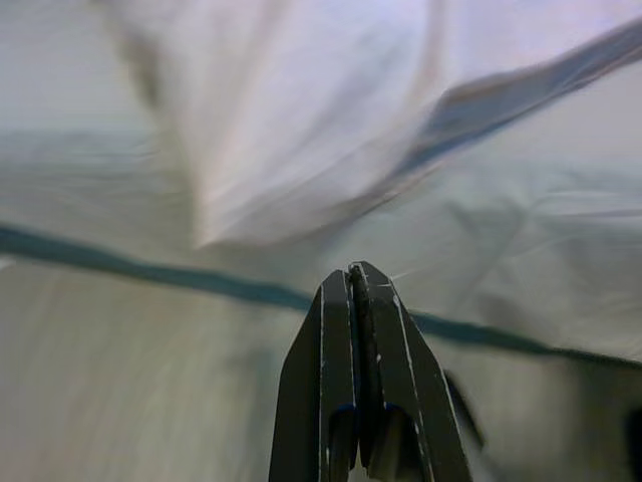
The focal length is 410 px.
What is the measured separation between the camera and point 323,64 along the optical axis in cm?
17.5

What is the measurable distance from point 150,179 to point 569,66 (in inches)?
12.44

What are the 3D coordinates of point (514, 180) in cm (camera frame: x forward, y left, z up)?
(26.4, -12.4, 3.9)

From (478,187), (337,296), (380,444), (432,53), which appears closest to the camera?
(380,444)

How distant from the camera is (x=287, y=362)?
7.9 cm

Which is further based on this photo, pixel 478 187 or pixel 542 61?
pixel 478 187

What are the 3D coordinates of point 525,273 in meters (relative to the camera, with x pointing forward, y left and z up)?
(0.308, -0.153, -0.025)

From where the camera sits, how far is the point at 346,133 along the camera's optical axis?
6.99 inches

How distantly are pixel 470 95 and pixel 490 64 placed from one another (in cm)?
1.4

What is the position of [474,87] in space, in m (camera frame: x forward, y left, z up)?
(0.175, -0.065, 0.065)

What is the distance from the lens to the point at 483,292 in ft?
1.116

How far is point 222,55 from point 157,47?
0.267ft

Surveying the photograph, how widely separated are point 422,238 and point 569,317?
0.151m

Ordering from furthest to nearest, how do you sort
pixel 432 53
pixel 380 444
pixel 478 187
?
pixel 478 187
pixel 432 53
pixel 380 444

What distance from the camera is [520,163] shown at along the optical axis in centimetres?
26.2

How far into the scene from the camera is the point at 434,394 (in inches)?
2.64

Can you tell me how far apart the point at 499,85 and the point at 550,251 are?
15.5 centimetres

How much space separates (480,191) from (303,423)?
237 mm

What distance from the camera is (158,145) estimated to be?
1.104ft

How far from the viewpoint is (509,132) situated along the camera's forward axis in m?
0.254

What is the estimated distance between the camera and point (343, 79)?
0.174m

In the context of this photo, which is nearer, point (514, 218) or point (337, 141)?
point (337, 141)

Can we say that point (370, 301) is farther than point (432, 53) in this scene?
No
